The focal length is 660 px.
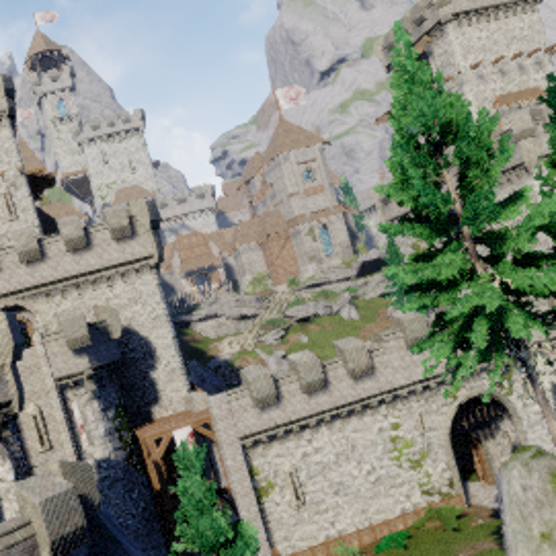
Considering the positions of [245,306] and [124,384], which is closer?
[124,384]

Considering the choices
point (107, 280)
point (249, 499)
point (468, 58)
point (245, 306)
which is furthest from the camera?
point (245, 306)

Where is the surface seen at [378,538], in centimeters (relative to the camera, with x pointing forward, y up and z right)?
(3907, -1543, 564)

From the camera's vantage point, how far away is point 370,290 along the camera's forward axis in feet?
269

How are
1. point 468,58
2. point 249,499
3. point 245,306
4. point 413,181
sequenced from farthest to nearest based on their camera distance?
point 245,306, point 468,58, point 249,499, point 413,181

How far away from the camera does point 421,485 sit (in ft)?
134

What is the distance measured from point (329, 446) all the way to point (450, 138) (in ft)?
74.4

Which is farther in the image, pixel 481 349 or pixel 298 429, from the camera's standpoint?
pixel 298 429

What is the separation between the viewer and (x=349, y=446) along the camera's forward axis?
129 ft

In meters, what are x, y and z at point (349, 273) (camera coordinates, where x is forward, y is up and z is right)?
(83.60, 0.00, 7.76)

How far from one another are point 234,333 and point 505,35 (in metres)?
38.9

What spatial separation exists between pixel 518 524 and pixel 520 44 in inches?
2435

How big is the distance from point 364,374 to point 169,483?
14.0 meters

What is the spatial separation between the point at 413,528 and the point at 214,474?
12.0 metres

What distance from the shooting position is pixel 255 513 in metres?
36.1

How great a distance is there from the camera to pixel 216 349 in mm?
73441

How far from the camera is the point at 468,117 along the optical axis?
65.8 feet

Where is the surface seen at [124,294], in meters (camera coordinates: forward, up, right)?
(41.69, -1.12, -10.11)

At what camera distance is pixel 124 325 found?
41375mm

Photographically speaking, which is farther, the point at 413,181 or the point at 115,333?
the point at 115,333

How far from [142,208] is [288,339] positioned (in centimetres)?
3390

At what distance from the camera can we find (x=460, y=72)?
68570mm

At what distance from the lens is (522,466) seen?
19.9m
